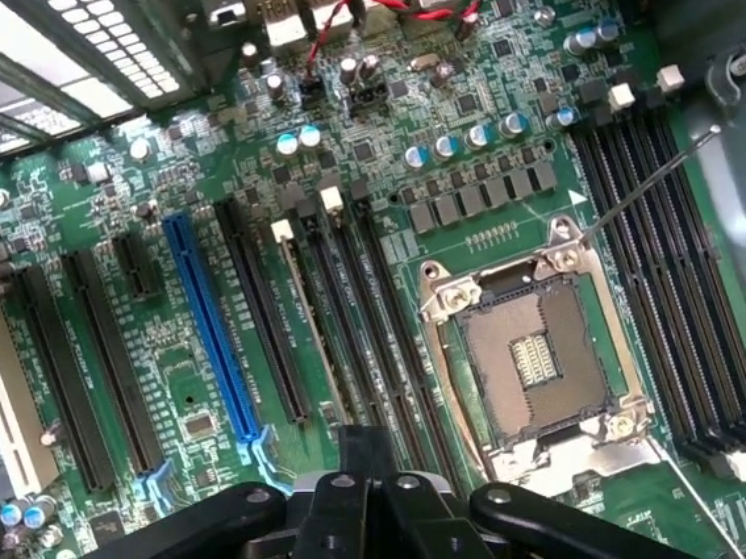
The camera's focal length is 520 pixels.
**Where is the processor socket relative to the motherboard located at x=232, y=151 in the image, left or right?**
right

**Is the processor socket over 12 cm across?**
nope

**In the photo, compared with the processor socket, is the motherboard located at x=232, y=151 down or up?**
up

